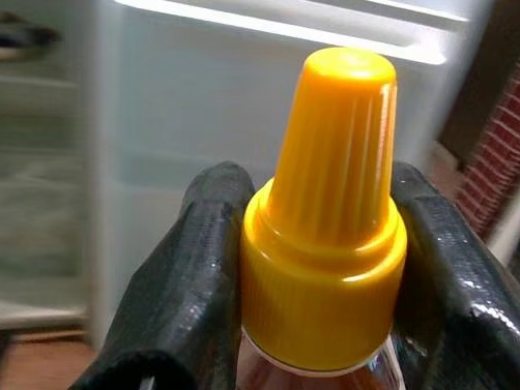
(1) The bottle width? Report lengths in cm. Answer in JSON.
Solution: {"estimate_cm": 2.6}
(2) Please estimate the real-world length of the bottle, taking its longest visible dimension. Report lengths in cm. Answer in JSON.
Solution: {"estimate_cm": 5.6}
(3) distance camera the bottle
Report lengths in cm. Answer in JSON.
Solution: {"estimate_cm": 6.3}
